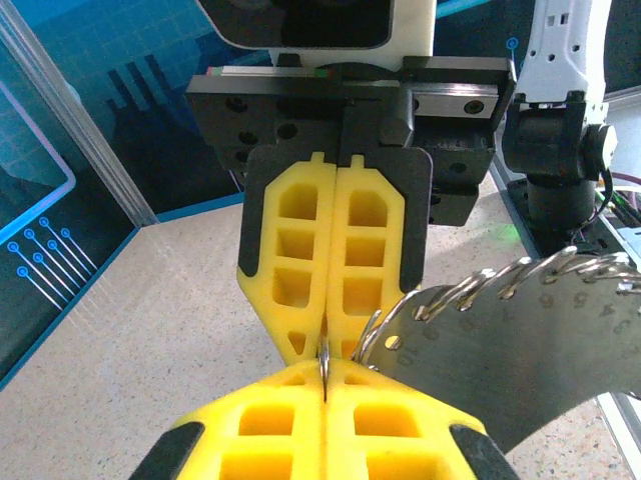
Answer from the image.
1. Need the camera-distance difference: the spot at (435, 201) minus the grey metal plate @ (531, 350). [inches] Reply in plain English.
Close to 1.8 inches.
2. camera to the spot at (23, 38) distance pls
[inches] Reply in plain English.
Roughly 26.9 inches.
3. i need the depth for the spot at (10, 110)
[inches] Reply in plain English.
The camera is 26.6 inches from the spot at (10, 110).
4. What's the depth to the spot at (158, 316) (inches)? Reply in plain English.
The depth is 22.0 inches.
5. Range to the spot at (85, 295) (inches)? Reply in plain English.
About 27.0 inches.
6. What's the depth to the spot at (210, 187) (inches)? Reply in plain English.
About 33.4 inches from the camera.
